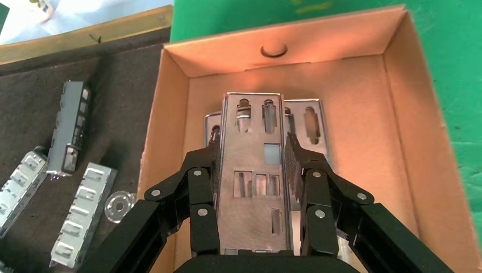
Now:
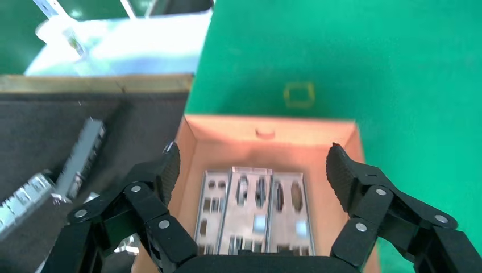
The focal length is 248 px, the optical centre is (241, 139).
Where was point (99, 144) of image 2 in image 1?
[85, 108]
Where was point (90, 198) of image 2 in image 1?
[89, 169]
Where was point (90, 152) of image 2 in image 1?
[76, 119]
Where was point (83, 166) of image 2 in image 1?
[73, 135]
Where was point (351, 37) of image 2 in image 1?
out of view
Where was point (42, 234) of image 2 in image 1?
[51, 212]
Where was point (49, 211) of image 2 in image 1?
[51, 188]
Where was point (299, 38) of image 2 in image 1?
out of view
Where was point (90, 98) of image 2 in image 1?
[65, 59]
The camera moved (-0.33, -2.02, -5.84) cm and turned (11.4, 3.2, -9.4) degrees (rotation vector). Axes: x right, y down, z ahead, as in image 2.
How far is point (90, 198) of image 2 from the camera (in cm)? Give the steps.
Match in image 1: (89, 169)
Lens distortion: small
Corrected for the turn = (89, 169) rotated by (-11.4, -3.2, 9.4) degrees = (56, 194)
Parallax in x = 56 - 90 = -34 px
Pixels from centre = 56 - 241 = -185 px
Depth = (focal length * move right - pixels from centre * move ahead) / parallax = (248 * (-0.33) - (-185) * (-5.84)) / (-34) = (-81.84 - 1080.4) / (-34) = -1162.24 / (-34) = 34.2 cm
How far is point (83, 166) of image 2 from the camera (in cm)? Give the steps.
Match in image 1: (73, 135)
Lens distortion: small
Corrected for the turn = (73, 135) rotated by (-11.4, -3.2, 9.4) degrees = (50, 155)
Parallax in x = 50 - 83 = -33 px
Pixels from centre = 50 - 241 = -191 px
Depth = (focal length * move right - pixels from centre * move ahead) / parallax = (248 * (-0.33) - (-191) * (-5.84)) / (-33) = (-81.84 - 1115.44) / (-33) = -1197.28 / (-33) = 36.3 cm
